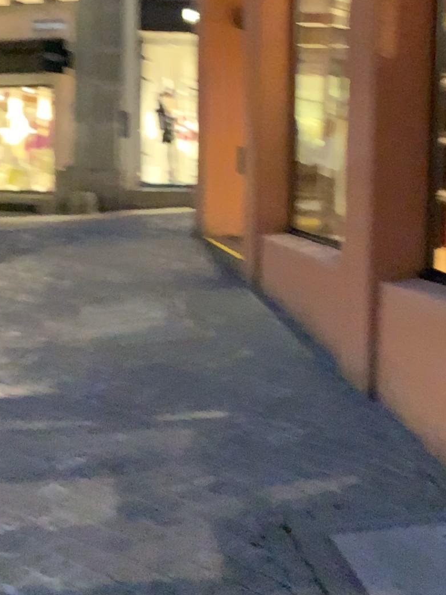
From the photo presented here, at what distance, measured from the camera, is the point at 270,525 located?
3100 millimetres

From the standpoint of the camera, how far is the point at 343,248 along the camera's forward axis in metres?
4.68

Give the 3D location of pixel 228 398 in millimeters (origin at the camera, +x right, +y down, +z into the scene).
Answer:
(27, 485, 4490)

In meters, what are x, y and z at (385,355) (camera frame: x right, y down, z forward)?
(0.76, 0.27, 4.22)

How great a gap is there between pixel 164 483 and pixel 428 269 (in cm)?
163

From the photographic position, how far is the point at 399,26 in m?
4.24

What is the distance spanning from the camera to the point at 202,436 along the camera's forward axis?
13.1ft

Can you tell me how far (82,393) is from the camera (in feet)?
15.2

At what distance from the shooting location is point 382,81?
430cm

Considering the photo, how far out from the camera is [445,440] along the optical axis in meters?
3.61

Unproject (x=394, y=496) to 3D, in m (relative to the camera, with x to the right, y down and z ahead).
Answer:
(0.62, 0.71, 3.30)

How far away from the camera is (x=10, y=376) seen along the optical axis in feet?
16.6

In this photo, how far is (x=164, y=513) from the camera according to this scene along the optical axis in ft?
10.6
